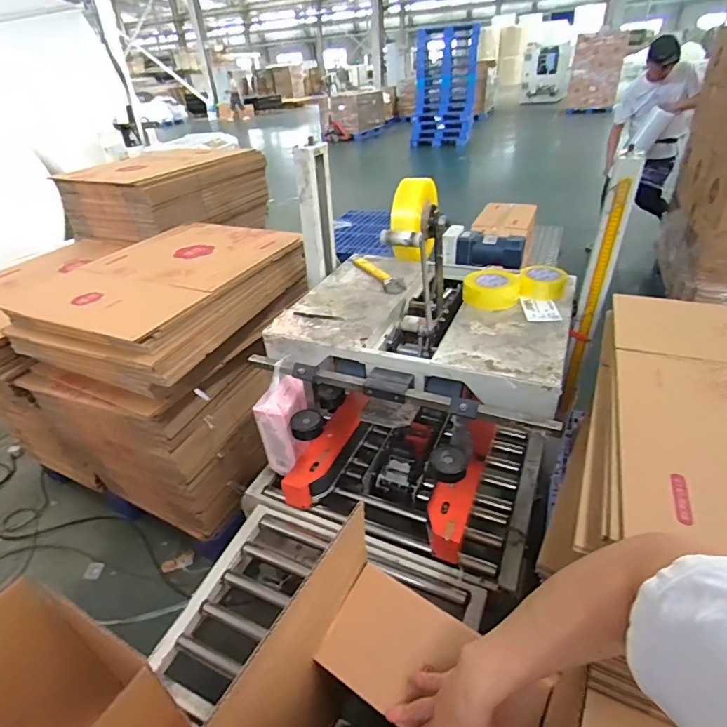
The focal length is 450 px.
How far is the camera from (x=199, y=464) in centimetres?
133.1

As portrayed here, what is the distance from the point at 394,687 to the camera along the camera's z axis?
527mm

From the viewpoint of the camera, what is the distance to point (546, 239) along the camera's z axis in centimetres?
232.7

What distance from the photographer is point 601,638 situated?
361 millimetres

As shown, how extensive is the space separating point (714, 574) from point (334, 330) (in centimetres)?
84.9

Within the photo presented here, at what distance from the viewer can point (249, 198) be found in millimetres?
1960

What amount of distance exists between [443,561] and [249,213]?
1.660 m

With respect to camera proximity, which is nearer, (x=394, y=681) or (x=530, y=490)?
(x=394, y=681)

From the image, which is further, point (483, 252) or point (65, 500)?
point (65, 500)

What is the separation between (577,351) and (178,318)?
0.968 metres

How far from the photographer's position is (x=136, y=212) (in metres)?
1.589

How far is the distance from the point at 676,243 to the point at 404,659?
2540 mm

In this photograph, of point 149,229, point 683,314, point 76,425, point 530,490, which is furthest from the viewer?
point 149,229

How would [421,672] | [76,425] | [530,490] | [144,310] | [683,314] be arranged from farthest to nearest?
[76,425] > [530,490] > [144,310] > [683,314] > [421,672]

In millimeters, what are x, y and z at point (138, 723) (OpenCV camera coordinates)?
(-256, 410, 514)

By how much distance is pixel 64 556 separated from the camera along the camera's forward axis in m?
1.596

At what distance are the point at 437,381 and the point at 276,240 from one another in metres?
0.726

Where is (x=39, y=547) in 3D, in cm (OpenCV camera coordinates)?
(-115.9, 66.0, 161.6)

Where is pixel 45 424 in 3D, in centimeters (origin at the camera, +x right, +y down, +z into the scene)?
(-105.0, 20.1, 149.1)

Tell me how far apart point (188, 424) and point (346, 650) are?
83.9 cm

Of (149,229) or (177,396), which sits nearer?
(177,396)

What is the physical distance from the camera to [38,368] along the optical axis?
125.5 cm

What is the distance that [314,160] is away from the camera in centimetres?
114.7
